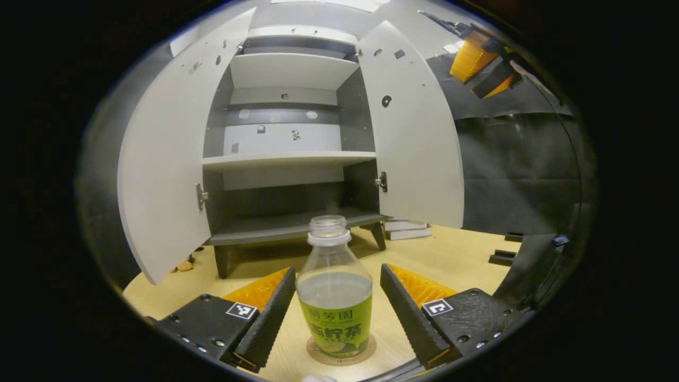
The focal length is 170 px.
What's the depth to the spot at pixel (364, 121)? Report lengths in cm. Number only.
48.8
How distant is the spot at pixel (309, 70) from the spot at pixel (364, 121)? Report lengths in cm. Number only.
33.4
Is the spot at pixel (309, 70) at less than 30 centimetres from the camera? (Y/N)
N.
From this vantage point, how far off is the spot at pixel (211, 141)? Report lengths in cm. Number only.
33.1
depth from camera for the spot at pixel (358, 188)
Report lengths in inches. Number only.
21.6
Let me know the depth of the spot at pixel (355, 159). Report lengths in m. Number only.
0.450
